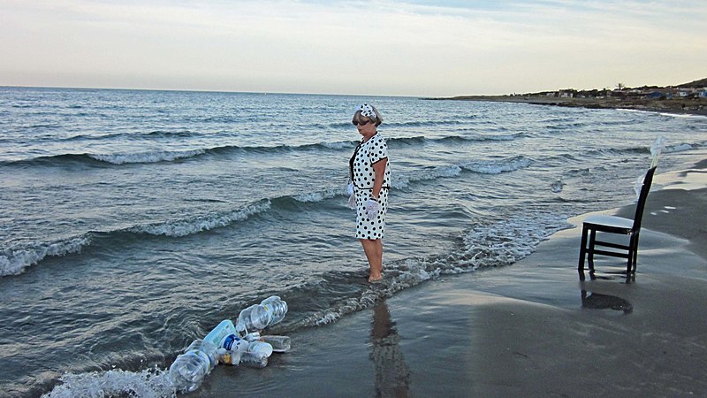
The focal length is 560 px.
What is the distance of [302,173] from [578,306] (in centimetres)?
1170

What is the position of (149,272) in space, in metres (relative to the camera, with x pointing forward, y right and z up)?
(6.98, -2.53, -0.92)

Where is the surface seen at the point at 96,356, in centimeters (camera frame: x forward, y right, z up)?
(463, -212, -130)

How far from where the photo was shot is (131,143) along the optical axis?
22.8m

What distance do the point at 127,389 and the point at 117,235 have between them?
4.79 meters

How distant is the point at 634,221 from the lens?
6352mm

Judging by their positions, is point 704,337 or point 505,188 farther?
point 505,188

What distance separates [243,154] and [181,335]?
1589cm

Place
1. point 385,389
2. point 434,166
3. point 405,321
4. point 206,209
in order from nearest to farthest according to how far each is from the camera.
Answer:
point 385,389 < point 405,321 < point 206,209 < point 434,166

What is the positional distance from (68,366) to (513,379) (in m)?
3.41

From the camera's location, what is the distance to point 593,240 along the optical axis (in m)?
6.85

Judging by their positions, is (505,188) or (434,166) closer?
(505,188)

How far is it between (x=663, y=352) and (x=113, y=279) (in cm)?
577

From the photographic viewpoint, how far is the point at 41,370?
4398 millimetres

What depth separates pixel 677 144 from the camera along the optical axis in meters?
25.7

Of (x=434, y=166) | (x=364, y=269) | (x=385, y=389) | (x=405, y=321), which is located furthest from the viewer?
(x=434, y=166)

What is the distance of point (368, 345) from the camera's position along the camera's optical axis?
4730 millimetres

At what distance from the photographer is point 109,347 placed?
15.8ft

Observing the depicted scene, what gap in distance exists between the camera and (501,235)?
30.6 feet

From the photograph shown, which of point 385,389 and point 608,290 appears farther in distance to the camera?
point 608,290

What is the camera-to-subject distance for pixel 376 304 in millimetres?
5863

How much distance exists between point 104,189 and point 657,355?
11.5 meters

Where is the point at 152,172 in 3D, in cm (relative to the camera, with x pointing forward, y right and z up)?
(1538, -550, 74)
